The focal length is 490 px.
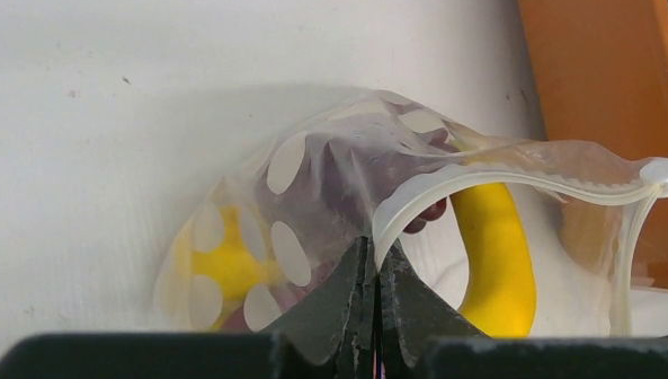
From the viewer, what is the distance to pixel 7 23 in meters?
0.37

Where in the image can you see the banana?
(497, 252)

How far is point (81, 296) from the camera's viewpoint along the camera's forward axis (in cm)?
34.6

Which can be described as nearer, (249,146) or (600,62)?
(600,62)

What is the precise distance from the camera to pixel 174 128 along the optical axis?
1.226 feet

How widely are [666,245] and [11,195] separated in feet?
1.39

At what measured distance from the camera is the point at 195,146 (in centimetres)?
37.4

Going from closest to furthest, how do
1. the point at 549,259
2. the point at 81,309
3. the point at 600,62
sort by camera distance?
the point at 600,62
the point at 81,309
the point at 549,259

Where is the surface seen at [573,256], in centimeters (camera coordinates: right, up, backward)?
(20.0, -5.6, -39.6)

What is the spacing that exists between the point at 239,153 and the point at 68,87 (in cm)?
12.7

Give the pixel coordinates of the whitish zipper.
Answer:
[537,182]

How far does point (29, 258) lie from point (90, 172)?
0.07m

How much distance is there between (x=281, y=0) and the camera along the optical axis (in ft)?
1.32

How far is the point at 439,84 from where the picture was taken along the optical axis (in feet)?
1.34

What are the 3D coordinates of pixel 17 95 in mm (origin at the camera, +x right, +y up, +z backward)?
(-220, 66, -362)

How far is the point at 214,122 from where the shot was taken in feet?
1.24

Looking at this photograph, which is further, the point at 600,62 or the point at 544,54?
the point at 544,54

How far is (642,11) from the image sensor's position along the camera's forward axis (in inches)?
10.35

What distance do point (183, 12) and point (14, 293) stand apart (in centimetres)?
22.9
